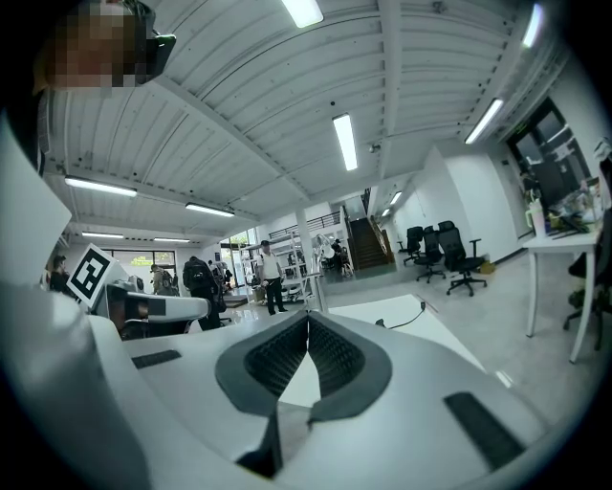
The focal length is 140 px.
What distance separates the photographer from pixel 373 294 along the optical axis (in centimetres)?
298.5

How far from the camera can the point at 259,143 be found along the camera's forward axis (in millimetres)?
1863

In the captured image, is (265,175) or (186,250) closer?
(265,175)

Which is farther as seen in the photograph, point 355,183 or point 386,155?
point 355,183

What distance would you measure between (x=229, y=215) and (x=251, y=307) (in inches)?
102.30

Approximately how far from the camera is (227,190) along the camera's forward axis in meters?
2.840

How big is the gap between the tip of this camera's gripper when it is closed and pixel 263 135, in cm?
235.5

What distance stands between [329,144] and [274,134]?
94.6 centimetres

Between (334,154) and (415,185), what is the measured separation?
2.998 m

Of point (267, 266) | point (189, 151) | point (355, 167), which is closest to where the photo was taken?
point (189, 151)

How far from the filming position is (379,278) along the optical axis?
3.384 m

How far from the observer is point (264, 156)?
2.068 meters

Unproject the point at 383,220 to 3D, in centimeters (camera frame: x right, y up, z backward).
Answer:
(287.3, 81.0, -505.5)

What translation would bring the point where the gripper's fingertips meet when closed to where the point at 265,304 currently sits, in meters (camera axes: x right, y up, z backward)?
(-1.193, -1.726, -3.713)

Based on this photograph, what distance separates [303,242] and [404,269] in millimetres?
2755

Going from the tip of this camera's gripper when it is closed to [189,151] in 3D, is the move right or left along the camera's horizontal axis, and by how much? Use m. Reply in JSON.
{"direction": "left", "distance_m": 1.728}

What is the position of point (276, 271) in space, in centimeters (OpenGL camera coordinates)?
(-64.5, -61.2, -294.7)

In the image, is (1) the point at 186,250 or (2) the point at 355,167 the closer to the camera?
(2) the point at 355,167

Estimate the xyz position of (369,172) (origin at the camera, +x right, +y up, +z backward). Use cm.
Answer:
(155.3, 174.1, -326.7)

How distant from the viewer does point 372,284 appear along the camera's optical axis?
343.8 centimetres

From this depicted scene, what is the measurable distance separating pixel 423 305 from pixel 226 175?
3.136 m

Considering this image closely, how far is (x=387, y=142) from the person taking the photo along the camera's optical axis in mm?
1986

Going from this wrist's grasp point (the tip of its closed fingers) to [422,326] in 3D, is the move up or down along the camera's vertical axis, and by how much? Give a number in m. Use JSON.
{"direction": "down", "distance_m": 0.220}

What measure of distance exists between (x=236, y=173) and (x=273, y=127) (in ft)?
3.831

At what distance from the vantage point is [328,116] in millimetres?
1614

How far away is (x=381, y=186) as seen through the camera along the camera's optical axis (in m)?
3.932

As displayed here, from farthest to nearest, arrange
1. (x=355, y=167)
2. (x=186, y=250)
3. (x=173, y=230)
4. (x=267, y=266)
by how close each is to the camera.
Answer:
1. (x=186, y=250)
2. (x=173, y=230)
3. (x=267, y=266)
4. (x=355, y=167)
